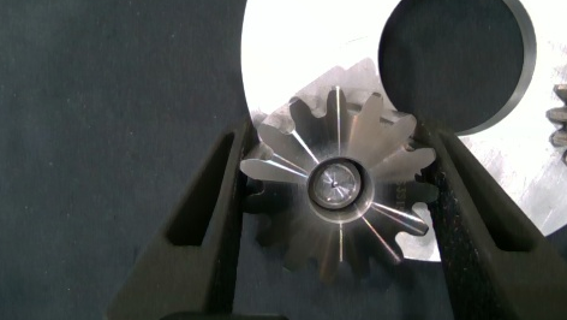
The vector from the larger gear at [335, 187] to point [505, 134] has a length of 7.0 cm.
From the camera's viewpoint, the closer of the round silver plate at [312, 24] and point [364, 122] is point [364, 122].
The larger gear at [335, 187] lies at roughly 9.8 cm from the camera.
The range offset of point [505, 134] beyond point [452, 250] is 3.8 cm.
